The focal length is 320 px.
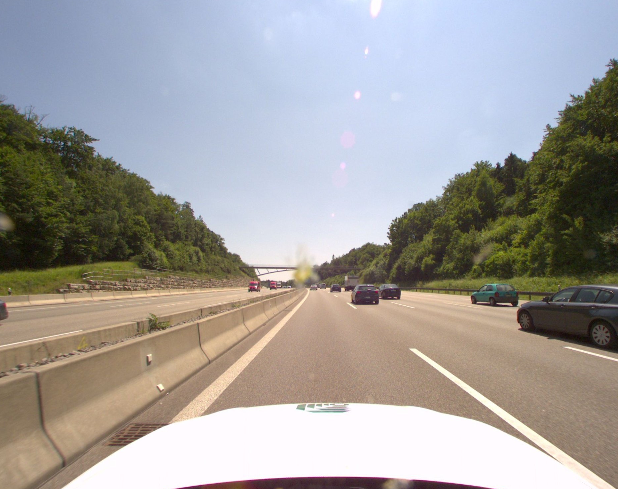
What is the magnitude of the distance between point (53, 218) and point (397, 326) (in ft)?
149

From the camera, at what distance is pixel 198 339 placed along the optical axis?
6053 mm

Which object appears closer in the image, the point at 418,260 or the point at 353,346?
the point at 353,346

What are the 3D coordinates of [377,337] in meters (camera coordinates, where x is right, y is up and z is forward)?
(1.94, -2.59, 8.77)

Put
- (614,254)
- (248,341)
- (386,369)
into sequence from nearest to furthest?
(386,369) < (248,341) < (614,254)

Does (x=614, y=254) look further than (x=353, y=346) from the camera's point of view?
Yes

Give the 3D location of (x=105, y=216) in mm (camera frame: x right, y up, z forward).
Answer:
(-35201, 4604, 58018)

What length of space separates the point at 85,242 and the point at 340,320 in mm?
51853

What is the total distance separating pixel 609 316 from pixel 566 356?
173 cm

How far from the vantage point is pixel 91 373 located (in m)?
3.28

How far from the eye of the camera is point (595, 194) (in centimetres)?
2986

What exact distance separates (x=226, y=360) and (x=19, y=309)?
13.0 meters

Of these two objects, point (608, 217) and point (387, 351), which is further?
point (608, 217)

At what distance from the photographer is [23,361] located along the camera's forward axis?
4.03m

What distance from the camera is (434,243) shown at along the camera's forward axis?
2781 inches

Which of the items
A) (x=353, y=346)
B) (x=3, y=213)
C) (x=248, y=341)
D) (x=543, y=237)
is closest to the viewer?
(x=353, y=346)

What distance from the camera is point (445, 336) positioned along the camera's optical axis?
8.69 meters

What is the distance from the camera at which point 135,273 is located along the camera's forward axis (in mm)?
53141

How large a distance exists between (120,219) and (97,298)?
120ft

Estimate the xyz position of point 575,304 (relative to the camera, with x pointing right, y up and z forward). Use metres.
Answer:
(6.68, -1.48, 7.73)

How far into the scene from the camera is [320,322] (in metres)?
12.7

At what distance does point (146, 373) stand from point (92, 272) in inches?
1835

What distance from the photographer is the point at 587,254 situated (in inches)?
1114
